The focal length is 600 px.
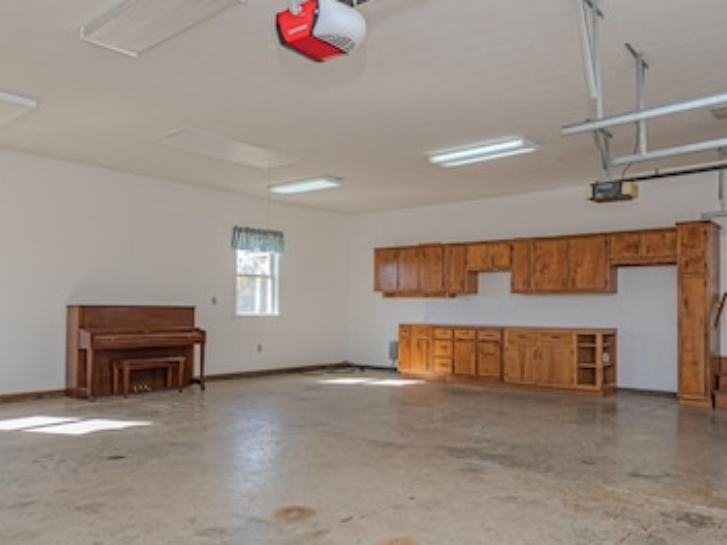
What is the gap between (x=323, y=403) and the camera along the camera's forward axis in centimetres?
725

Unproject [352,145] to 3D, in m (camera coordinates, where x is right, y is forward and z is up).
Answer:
(-0.08, 6.81, 1.40)

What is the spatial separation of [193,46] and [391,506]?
3.39m

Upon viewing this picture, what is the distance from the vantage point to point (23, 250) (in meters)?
7.96

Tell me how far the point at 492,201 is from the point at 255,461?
6.40 metres

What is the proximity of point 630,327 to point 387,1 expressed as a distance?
5960mm

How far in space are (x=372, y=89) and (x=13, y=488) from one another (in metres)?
3.84

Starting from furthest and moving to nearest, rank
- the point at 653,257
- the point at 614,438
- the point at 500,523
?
the point at 653,257 > the point at 614,438 > the point at 500,523

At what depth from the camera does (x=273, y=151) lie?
723 cm

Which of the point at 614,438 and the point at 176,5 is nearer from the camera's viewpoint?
the point at 176,5

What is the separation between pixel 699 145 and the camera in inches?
151

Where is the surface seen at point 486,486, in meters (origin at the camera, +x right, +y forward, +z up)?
(0.82, 3.78, -1.41)

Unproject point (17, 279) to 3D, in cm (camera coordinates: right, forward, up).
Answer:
(-410, 789, -11)

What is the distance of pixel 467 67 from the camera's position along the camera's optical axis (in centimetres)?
454

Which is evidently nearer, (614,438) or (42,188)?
(614,438)

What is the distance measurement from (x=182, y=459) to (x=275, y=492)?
4.06 ft

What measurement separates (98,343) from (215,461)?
12.6ft

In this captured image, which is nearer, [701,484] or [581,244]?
[701,484]

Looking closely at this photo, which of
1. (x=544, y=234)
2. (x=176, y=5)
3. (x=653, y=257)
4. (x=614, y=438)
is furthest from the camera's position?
(x=544, y=234)

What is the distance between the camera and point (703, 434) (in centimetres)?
508

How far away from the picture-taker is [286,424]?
602cm

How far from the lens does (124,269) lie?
8.79m

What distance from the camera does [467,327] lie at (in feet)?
30.3
